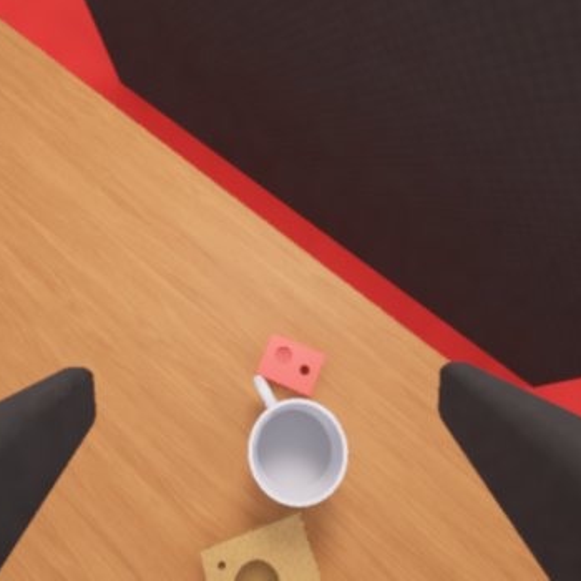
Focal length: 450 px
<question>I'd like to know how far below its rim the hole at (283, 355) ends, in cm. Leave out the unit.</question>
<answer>0.9</answer>
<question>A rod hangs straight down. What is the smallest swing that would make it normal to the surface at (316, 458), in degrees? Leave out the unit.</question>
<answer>0</answer>
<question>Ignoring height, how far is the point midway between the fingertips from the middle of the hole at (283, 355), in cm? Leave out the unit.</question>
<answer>7.9</answer>
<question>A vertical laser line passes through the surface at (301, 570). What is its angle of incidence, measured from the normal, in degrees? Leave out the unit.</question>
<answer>0</answer>
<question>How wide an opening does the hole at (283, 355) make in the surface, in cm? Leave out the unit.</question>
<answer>2.0</answer>
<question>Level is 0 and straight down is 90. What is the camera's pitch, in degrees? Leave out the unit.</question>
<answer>72</answer>
